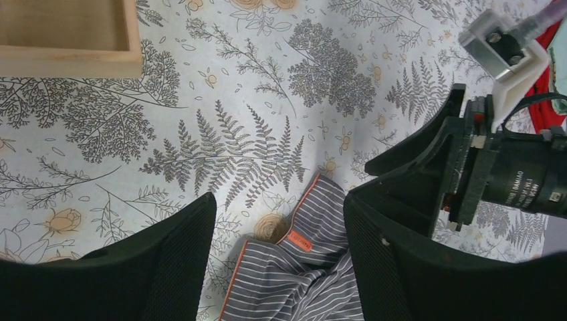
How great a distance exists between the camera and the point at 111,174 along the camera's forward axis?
0.23 meters

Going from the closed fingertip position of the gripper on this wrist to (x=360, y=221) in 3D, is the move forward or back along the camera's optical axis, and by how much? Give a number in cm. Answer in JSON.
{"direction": "back", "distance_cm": 3.0}

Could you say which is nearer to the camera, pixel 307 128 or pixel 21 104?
pixel 21 104

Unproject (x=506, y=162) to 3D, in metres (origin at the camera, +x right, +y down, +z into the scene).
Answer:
(0.156, -0.001, 0.200)

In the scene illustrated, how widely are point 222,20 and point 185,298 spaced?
23.6 centimetres

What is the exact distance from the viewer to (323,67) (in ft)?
1.02

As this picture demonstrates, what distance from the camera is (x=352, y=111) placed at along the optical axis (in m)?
0.33

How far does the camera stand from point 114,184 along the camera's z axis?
22.7 centimetres

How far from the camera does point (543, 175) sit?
0.628 feet

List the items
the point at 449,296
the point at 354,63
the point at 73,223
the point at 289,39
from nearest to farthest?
1. the point at 449,296
2. the point at 73,223
3. the point at 289,39
4. the point at 354,63

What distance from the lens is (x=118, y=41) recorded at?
22.0 cm

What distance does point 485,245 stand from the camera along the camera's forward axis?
1.606 feet

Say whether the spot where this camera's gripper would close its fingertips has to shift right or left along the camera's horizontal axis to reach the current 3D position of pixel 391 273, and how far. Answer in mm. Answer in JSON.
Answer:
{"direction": "right", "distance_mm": 34}

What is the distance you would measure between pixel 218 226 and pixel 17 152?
6.19 inches

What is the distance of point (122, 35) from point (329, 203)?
0.25m

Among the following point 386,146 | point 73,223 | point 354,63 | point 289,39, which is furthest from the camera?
point 386,146

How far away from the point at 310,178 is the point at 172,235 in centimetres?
23.0

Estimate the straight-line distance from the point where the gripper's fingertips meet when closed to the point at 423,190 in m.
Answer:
0.13

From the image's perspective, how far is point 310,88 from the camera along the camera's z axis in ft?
1.00

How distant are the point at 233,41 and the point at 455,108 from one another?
20.4cm

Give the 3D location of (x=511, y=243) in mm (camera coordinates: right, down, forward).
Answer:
(422, 149, 530)

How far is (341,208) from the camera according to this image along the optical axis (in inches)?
12.87

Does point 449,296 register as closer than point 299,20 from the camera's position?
Yes

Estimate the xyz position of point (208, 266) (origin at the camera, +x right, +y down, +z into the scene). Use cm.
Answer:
(-7.1, 9.5, 26.6)

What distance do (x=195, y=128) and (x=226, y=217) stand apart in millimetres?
87

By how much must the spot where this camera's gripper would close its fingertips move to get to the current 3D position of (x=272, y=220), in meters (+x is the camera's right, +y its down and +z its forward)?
(-0.011, 0.039, 0.145)
